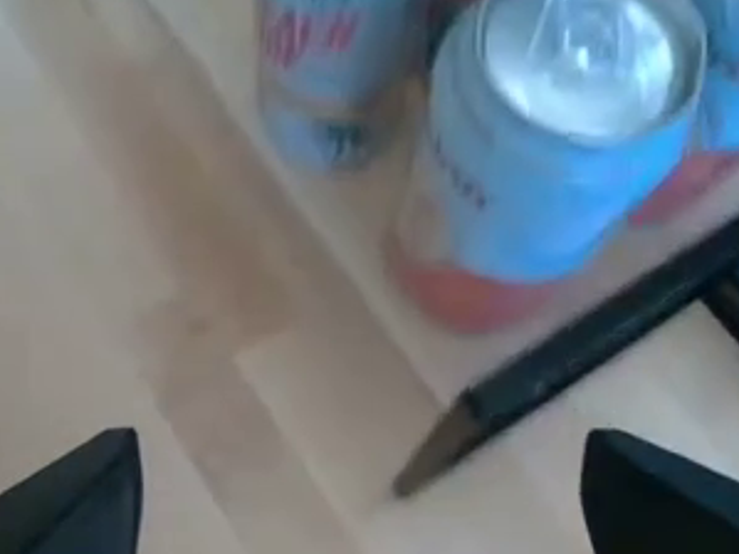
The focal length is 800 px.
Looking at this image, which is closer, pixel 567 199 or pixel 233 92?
pixel 567 199

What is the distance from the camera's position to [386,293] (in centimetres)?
45.4

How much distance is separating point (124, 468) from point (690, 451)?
1.328 feet

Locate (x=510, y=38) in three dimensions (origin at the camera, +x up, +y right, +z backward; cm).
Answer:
(5.6, 3.3, -20.1)

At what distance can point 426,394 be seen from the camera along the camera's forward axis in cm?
43.4

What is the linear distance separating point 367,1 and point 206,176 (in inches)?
10.46

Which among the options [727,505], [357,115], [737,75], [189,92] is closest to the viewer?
[727,505]

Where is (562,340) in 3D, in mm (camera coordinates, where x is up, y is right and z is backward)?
(-21, 61, -264)

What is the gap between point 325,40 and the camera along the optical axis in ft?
0.793

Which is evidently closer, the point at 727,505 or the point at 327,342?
the point at 727,505

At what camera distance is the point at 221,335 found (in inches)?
17.13

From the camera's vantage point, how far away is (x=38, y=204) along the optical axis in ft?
1.495

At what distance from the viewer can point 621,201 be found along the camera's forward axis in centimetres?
21.2

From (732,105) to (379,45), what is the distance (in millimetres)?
106

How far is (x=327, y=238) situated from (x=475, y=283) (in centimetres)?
21.9

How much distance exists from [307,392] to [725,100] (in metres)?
0.250

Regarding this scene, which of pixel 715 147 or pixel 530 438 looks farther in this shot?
pixel 530 438

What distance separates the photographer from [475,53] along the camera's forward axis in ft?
0.671

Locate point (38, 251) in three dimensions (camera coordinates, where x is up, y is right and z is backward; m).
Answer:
(0.015, -0.188, -0.444)

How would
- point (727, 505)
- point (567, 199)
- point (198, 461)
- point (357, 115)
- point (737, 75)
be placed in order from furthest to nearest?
point (198, 461) → point (357, 115) → point (737, 75) → point (567, 199) → point (727, 505)

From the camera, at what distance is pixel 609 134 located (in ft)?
0.622

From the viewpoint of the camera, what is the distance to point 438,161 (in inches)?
8.96

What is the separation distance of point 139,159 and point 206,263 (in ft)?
0.260
